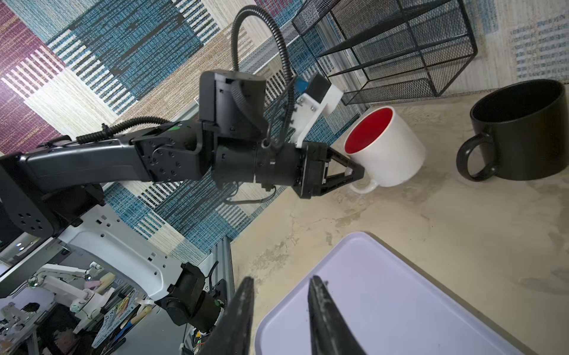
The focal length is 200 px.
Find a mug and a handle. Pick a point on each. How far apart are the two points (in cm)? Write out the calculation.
Mug: pixel (382, 144), depth ≈ 26.0 cm
Handle: pixel (483, 137), depth ≈ 26.7 cm
Offset in the image plane ≈ 13.9 cm
Depth offset = 26.7 - 26.0 = 0.7 cm
Straight-line distance = √(offset in the image plane² + depth offset²) = √(13.9² + 0.7²) = 13.9 cm
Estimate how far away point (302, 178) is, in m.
0.24
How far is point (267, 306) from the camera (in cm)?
40.3
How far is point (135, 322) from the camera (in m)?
0.71
